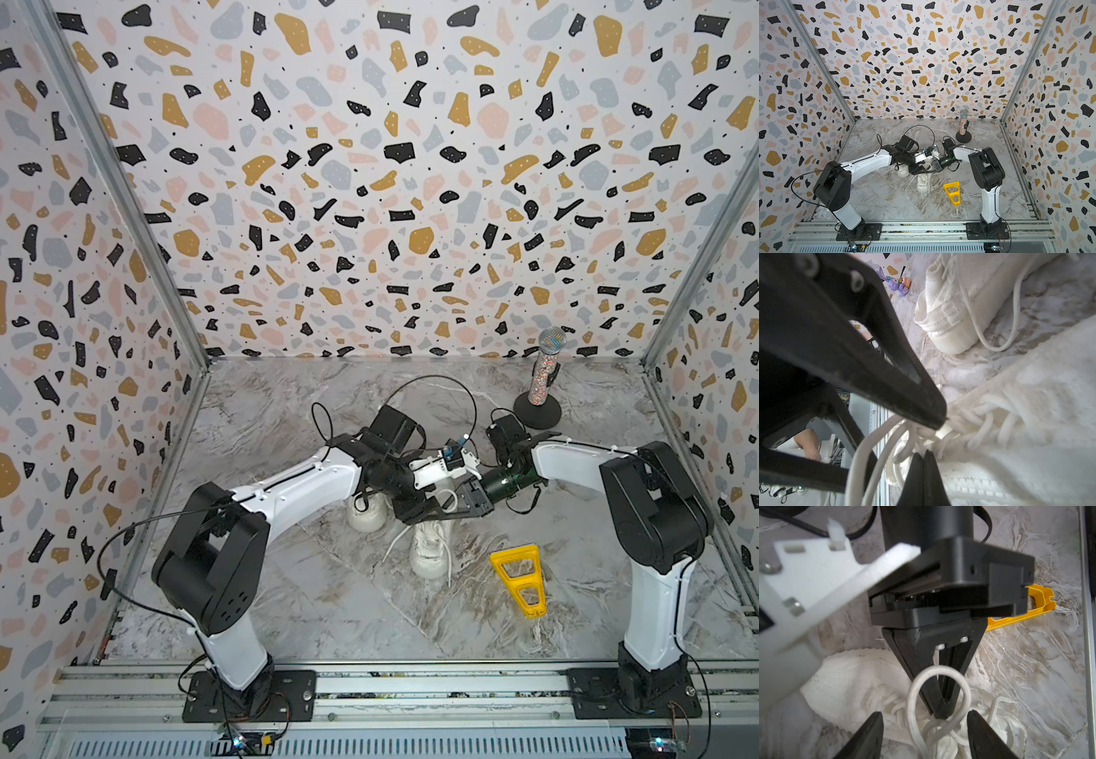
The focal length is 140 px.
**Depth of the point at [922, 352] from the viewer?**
10.7 inches

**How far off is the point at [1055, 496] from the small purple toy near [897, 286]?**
18.3 inches

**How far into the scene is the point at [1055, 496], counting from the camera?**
2.9 inches

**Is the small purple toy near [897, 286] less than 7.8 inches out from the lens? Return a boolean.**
false

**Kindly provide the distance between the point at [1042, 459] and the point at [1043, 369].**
1.7 inches

